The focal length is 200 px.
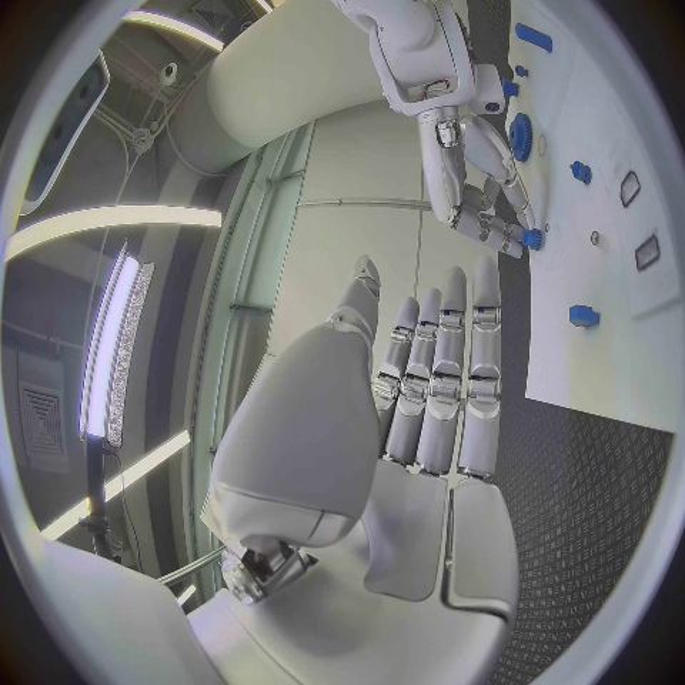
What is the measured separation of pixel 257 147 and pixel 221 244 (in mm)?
832

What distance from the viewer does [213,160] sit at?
1375 millimetres

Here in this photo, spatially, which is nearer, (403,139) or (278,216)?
(403,139)

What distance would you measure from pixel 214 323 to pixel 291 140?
1.82 metres

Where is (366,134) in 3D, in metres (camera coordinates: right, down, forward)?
(0.145, -1.189, 1.066)

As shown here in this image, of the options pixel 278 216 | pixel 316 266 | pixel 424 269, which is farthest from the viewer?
pixel 278 216

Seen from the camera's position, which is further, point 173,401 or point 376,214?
point 173,401

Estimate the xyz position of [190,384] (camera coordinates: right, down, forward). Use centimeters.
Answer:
(-159.6, 32.8, 161.8)

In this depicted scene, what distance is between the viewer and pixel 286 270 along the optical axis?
120.2 centimetres

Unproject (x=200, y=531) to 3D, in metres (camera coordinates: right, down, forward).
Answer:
(-1.775, 1.833, 1.560)

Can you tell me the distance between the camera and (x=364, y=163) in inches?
41.92

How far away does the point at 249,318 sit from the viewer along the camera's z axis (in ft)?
5.86

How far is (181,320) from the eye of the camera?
1728 mm

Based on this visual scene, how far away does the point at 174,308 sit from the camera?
1.67 metres

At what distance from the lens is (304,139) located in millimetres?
1627

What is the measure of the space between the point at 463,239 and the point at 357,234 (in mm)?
597

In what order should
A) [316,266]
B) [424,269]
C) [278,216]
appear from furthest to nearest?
[278,216] > [316,266] > [424,269]

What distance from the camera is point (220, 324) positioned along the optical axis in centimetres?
178.7

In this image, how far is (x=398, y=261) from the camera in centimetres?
99.2

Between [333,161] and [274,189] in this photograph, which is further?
[274,189]

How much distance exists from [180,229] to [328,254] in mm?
1912

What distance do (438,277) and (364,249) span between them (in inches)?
16.78

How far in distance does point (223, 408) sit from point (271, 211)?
5.793ft
